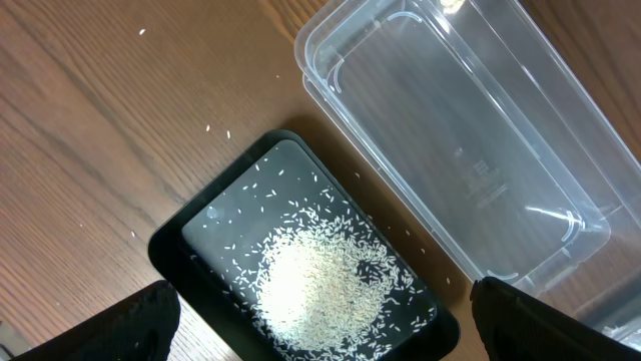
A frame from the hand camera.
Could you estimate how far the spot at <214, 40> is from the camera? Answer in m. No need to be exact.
The spot at <214, 40> sits 0.32 m from the camera.

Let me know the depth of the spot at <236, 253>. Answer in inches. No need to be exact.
The z-distance from the camera to the spot at <236, 253> is 14 in.

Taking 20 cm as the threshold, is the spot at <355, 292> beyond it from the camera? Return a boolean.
True

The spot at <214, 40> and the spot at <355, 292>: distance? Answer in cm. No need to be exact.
The distance from the spot at <214, 40> to the spot at <355, 292> is 29 cm.

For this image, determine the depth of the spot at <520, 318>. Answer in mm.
The depth of the spot at <520, 318> is 74 mm.

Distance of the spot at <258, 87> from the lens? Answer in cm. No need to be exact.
Measured from the camera, the spot at <258, 87> is 32 cm away.

